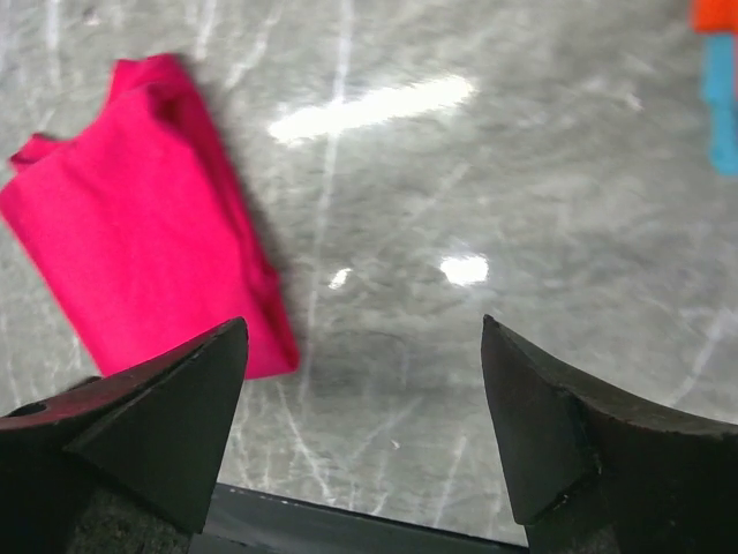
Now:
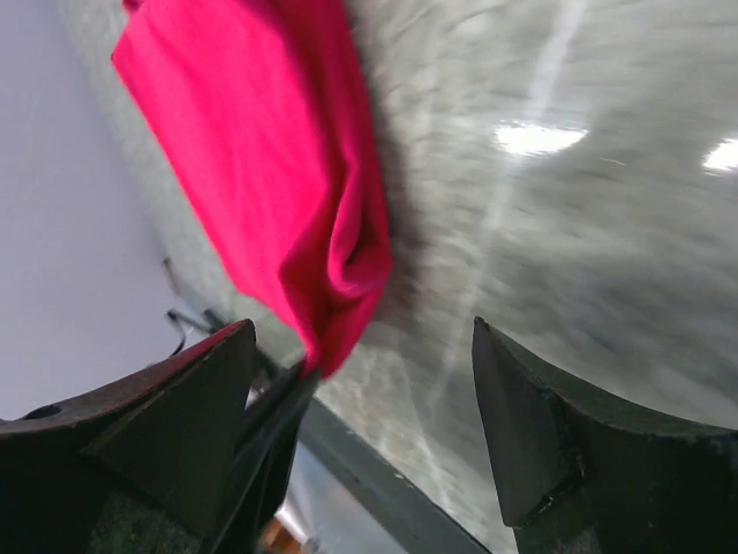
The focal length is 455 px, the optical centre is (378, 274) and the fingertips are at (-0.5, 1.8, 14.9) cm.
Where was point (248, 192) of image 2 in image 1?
[147, 273]
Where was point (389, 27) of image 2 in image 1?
[246, 150]
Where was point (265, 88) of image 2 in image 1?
[172, 188]
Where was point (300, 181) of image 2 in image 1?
[205, 251]
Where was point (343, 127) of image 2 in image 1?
[235, 210]
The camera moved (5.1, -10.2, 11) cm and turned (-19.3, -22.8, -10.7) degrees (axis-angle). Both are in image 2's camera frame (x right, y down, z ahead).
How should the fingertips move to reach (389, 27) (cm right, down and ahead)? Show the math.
In image 1: (246, 150)
Lens distortion: small
Without the rotation = (246, 150) rotated by (19.3, 22.8, 10.7) degrees = (470, -43)
Parallax in x = 470 - 389 = 81 px
Pixels from centre = 470 - 378 = 92 px
Depth = (focal length * move right - pixels from centre * move ahead) / parallax = (455 * 5.1 - 92 * 11) / 81 = (2320.5 - 1012) / 81 = 1308.5 / 81 = 16.2 cm
Right of the camera = (x - centre x) * depth / focal length = (389 - 378) * 16.2 / 455 = 0.4 cm
Down from the camera = (y - centre y) * depth / focal length = (27 - 274) * 16.2 / 455 = -8.8 cm
Offset = (right, down, depth) - fingertips = (0.4, -8.8, 16.2) - (-0.5, 1.8, 14.9) = (0.9, -10.6, 1.3) cm
Between the fingers? no
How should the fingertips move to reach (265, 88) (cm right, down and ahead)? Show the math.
In image 1: (172, 188)
Lens distortion: small
Without the rotation = (172, 188) rotated by (19.3, 22.8, 10.7) degrees = (387, 4)
Parallax in x = 387 - 265 = 122 px
Pixels from centre = 387 - 378 = 9 px
Depth = (focal length * move right - pixels from centre * move ahead) / parallax = (455 * 5.1 - 9 * 11) / 122 = (2320.5 - 99) / 122 = 2221.5 / 122 = 18.2 cm
Right of the camera = (x - centre x) * depth / focal length = (265 - 378) * 18.2 / 455 = -4.5 cm
Down from the camera = (y - centre y) * depth / focal length = (88 - 274) * 18.2 / 455 = -7.4 cm
Offset = (right, down, depth) - fingertips = (-4.5, -7.4, 18.2) - (-0.5, 1.8, 14.9) = (-4.0, -9.2, 3.3) cm
Between the fingers? no
